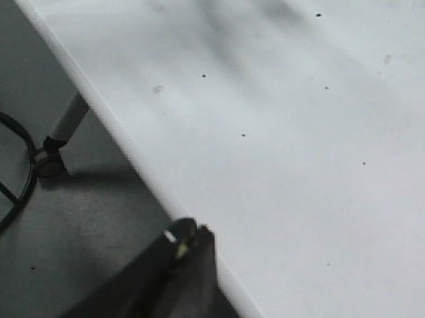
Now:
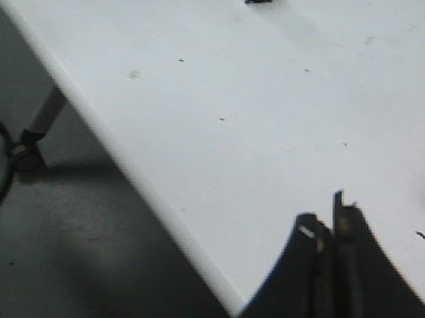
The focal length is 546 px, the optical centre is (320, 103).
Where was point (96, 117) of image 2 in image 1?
[121, 134]
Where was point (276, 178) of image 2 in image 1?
[296, 196]
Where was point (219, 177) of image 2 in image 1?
[240, 194]
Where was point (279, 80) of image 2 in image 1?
[299, 98]
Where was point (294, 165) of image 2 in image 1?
[313, 183]
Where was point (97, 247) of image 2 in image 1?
[115, 254]
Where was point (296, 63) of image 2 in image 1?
[315, 82]
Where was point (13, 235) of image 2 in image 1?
[34, 241]
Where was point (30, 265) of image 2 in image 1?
[50, 271]
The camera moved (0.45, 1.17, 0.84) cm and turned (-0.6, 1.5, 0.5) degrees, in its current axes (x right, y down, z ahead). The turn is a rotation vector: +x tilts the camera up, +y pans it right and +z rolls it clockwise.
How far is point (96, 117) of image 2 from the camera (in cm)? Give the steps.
Match in image 1: (121, 134)
Lens distortion: small
Corrected for the turn = (121, 134) rotated by (0.6, -1.5, -0.5) degrees = (105, 130)
Shift in y = 130 - 117 = 13 px
Pixels from centre = 130 - 103 = 27 px
Depth = (focal length × move down - pixels from centre × move ahead) / shift = (546 × 1.17 - 27 × 0.84) / 13 = (638.82 - 22.68) / 13 = 616.14 / 13 = 47.4 cm
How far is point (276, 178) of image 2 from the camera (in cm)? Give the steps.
Match in image 1: (296, 196)
Lens distortion: small
Corrected for the turn = (296, 196) rotated by (0.6, -1.5, -0.5) degrees = (283, 191)
Shift in y = 191 - 178 = 13 px
Pixels from centre = 191 - 103 = 88 px
Depth = (focal length × move down - pixels from centre × move ahead) / shift = (546 × 1.17 - 88 × 0.84) / 13 = (638.82 - 73.92) / 13 = 564.9 / 13 = 43.5 cm
